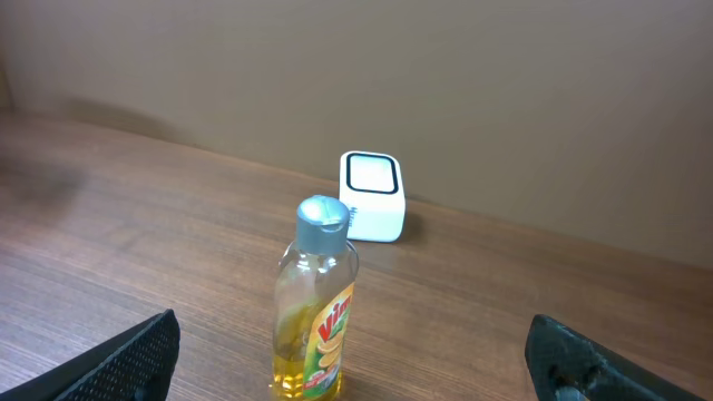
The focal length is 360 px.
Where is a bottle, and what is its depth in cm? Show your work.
Position in the image: (320, 260)
Opposite edges: (275, 294), (350, 305)
Size in the image = sqrt((350 - 275)^2 + (305 - 294)^2) = 76 px
Actual size: about 4.7 cm
Distance = focal length * actual size / size in the image = 360 * 4.7 / 76 = 22.3 cm
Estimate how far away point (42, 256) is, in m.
0.382
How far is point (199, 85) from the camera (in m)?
0.673
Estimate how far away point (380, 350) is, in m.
0.328
